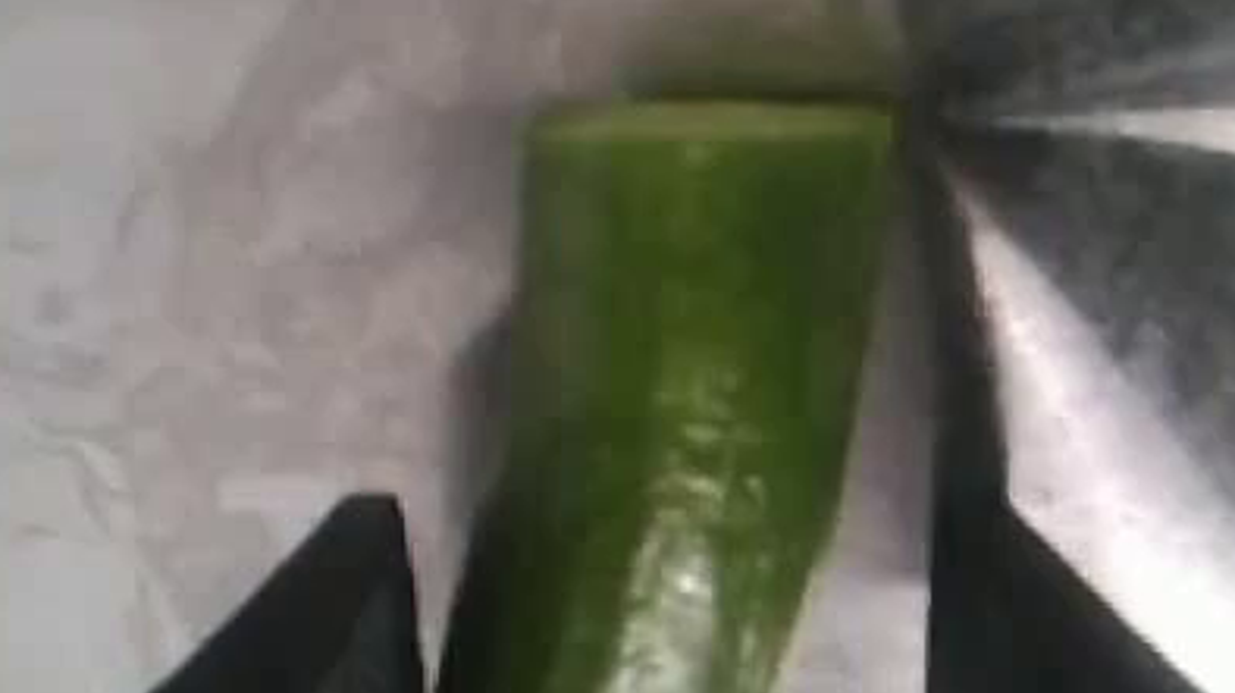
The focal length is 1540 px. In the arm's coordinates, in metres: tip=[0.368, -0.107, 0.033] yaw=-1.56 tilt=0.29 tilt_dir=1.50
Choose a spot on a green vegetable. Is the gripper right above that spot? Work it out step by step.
Green vegetable: pixel (662, 459)
Going straight down, the gripper lands at: (678, 608)
Gap right in the image ≈ 0.003 m
Gap up in the image ≈ 0.021 m
Image right, in the arm's axes = (cos(yaw), sin(yaw)) = (cos(-1.56), sin(-1.56)) = (0.011, -1.000)
Image up, in the arm's axes = (-sin(yaw), cos(yaw)) = (1.000, 0.011)
Move = gap right × image right + gap up × image up = 0.003 × (0.011, -1.000) + 0.021 × (1.000, 0.011) = (0.021, -0.003) m
Target = tip + move = (0.368, -0.107) + (0.021, -0.003) = (0.389, -0.110) m
Distance to move = √(0.021² + (-0.003)²) = 0.021 m
Lined up (within 0.02 m)? 0.021 ≥ 0.02, so no
